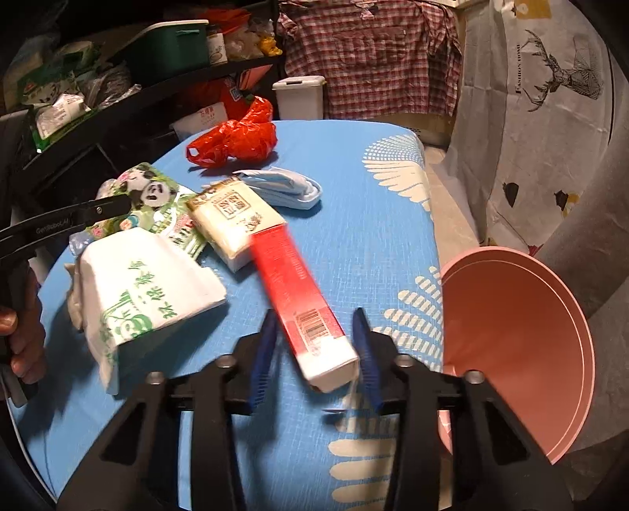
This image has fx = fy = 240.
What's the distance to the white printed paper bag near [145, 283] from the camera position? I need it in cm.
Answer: 11.5 cm.
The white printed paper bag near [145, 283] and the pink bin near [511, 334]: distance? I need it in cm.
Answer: 42.2 cm.
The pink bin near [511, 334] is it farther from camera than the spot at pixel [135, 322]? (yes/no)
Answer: Yes.
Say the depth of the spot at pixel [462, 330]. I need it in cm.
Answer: 31.0 cm.
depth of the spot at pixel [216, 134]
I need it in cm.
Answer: 25.9 cm.
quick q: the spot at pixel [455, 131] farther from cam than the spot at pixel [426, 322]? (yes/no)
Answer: Yes.
